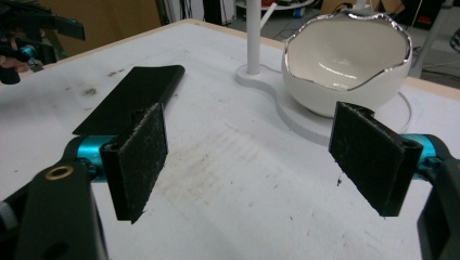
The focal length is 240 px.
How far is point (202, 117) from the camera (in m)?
0.327
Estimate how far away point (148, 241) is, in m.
0.201
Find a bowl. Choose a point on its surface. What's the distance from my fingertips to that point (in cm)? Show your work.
Where the fingertips would meet: at (248, 143), depth ≈ 11.2 cm
Bowl: at (346, 67), depth ≈ 30.5 cm
Ahead = object depth - fingertip depth = 30.5 - 11.2 = 19.3 cm
Right of the fingertips ≈ 14.3 cm
Down from the fingertips ≈ -8.7 cm
Total distance = sqrt(ahead^2 + right^2 + down^2) = sqrt(19.3^2 + 14.3^2 + (-8.7)^2) = 25.5 cm
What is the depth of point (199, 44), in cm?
53.2
